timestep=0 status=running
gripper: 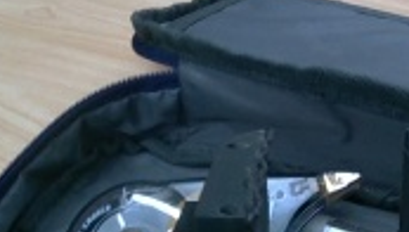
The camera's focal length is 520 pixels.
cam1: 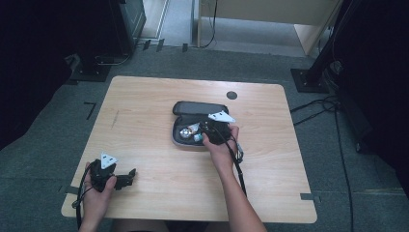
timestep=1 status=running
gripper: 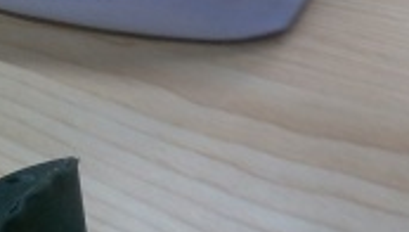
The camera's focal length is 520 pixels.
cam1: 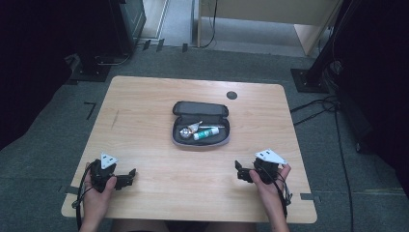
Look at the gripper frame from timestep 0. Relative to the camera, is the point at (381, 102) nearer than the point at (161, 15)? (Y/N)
Y
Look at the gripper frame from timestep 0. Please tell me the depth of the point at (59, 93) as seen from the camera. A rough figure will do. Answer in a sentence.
I'd say 27 cm.
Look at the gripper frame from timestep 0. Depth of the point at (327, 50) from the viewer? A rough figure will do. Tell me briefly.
20 cm.
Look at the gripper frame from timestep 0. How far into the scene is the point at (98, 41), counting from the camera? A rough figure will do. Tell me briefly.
Roughly 30 cm.
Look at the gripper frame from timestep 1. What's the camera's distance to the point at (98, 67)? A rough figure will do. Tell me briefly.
Approximately 21 cm.
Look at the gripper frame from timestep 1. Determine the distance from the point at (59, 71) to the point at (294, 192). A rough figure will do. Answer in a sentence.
The distance is about 11 cm.
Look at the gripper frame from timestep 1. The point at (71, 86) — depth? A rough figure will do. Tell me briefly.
21 cm or so.
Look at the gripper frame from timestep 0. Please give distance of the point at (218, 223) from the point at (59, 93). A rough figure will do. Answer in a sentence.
I'd say 21 cm.
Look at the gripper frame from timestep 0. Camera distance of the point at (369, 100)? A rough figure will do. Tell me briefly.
Depth: 17 cm.
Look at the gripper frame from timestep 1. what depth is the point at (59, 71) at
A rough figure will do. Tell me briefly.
22 cm or so.
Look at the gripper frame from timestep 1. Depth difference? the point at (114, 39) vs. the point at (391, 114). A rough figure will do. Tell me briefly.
Estimated 5 cm.
